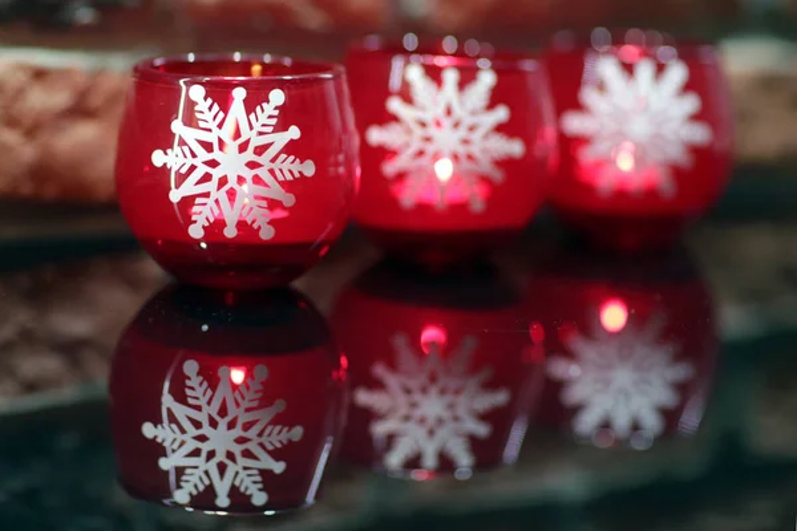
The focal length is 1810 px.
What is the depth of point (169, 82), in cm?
52.4
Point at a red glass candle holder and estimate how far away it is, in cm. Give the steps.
Location: (237, 165)
Opposite edges: (117, 178), (356, 154)
Size in pixels = sqrt((356 - 117)^2 + (178 - 154)^2) = 240 px
Physical size: about 7.0 cm
Depth = focal length * physical size / size in pixels = 1810 * 7.0 / 240 = 52.8 cm
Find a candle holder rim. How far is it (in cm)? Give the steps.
Location: (234, 57)
Opposite edges: (133, 68), (343, 68)
Size in pixels = 343 - 133 = 210 px
Physical size: about 6.3 cm
Depth = focal length * physical size / size in pixels = 1810 * 6.3 / 210 = 54.3 cm
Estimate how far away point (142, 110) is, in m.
0.532
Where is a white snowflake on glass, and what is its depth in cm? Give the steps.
Location: (231, 163)
Opposite edges: (233, 90), (234, 236)
Size in pixels = sqrt((234 - 233)^2 + (236 - 90)^2) = 146 px
Physical size: about 4.2 cm
Depth = focal length * physical size / size in pixels = 1810 * 4.2 / 146 = 52.1 cm
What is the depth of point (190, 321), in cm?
54.0
